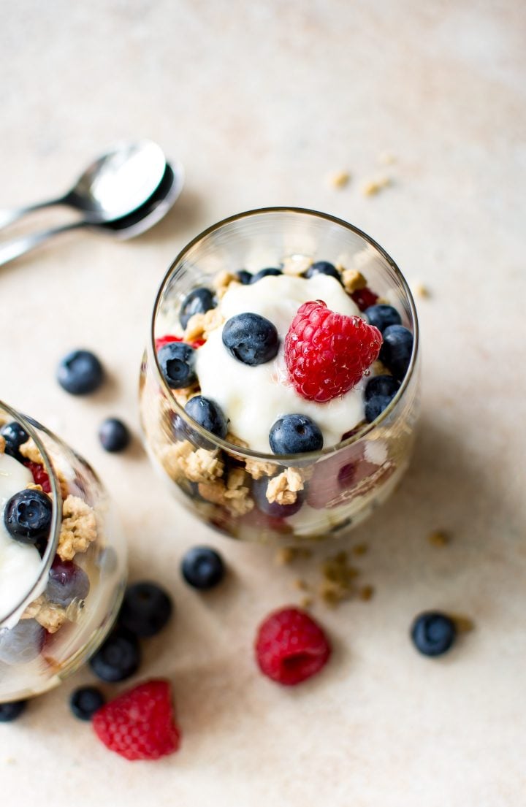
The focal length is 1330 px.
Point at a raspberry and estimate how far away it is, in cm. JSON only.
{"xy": [329, 351], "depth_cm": 33.9}
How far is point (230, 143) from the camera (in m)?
0.468
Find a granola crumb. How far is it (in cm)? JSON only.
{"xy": [76, 528], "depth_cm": 36.2}
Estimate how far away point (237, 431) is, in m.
0.357
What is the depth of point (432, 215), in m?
0.459
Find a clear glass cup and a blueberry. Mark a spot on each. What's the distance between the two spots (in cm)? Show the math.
Clear glass cup: at (246, 469), depth ≈ 35.0 cm
Blueberry: at (117, 657), depth ≈ 40.8 cm
Difference in the image plane ≈ 7.3 cm
Depth difference = 40.8 - 35.0 = 5.8 cm
Straight-line distance = sqrt(difference in the image plane^2 + depth difference^2) = sqrt(7.3^2 + 5.8^2) = 9.3 cm
